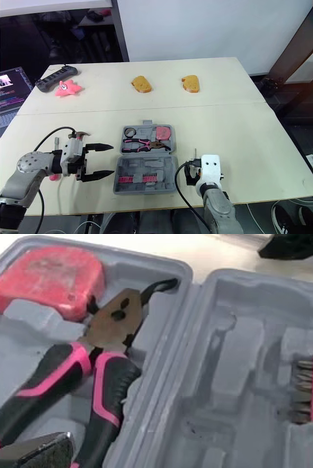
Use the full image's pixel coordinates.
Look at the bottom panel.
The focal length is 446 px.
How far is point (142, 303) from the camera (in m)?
0.26
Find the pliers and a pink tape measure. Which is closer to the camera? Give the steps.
Pliers: pixel (72, 386), depth ≈ 22.3 cm
Pink tape measure: pixel (45, 277), depth ≈ 26.1 cm
Depths: 22.3 < 26.1
Closer: pliers
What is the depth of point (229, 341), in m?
0.24
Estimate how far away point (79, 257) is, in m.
0.27
